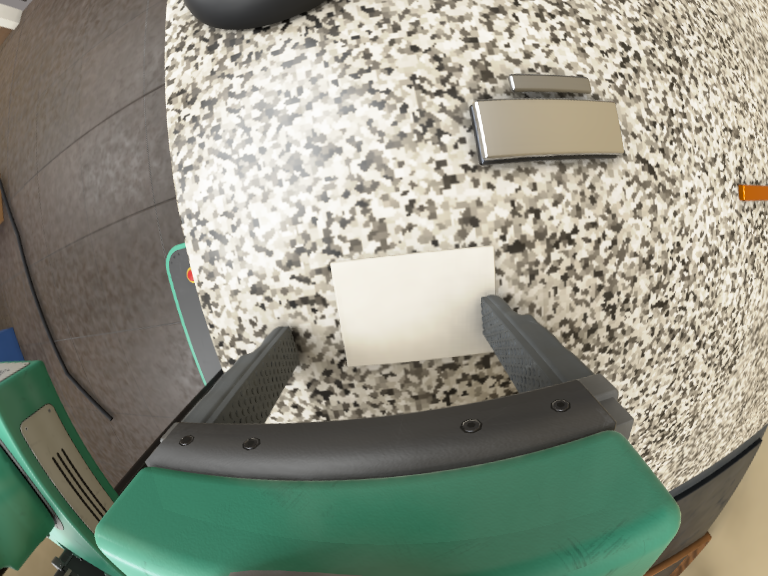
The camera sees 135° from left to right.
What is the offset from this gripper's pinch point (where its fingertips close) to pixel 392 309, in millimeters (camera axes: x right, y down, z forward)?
(3, -13, -4)

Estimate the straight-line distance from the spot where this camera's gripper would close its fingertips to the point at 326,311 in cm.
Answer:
3.6

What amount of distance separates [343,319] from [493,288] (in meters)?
0.09

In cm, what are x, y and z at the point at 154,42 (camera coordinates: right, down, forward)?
(-95.7, -102.3, 84.4)

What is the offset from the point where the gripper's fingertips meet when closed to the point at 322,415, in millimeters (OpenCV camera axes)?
(-42, 60, 20)

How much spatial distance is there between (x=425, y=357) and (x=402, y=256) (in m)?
0.06

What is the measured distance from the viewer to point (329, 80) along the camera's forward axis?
0.15 m

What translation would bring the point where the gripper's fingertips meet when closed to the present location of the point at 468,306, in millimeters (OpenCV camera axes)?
(46, -14, -6)

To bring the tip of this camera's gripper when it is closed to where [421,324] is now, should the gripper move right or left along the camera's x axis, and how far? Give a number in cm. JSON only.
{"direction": "right", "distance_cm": 2.0}

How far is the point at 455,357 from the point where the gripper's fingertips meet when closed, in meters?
0.04

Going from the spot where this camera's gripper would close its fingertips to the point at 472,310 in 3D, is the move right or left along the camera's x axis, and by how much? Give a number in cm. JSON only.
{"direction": "right", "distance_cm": 4.8}

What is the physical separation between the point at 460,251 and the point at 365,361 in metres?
0.08

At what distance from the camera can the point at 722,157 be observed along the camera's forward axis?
142 millimetres

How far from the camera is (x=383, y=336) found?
0.606ft

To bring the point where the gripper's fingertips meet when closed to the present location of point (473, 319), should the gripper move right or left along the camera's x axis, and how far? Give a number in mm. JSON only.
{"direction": "right", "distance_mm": 50}

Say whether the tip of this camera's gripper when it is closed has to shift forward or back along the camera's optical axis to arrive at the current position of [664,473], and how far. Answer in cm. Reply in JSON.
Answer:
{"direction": "forward", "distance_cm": 3.9}

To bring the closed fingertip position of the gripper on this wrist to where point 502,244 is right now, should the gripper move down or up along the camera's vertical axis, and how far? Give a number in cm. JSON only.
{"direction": "up", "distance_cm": 4.9}

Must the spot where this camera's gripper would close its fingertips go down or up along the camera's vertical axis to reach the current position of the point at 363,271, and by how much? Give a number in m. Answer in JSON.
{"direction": "up", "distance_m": 0.034}

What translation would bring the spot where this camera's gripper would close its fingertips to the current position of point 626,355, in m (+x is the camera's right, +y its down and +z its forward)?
(0.173, 0.024, 0.002)

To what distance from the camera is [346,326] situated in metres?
0.18
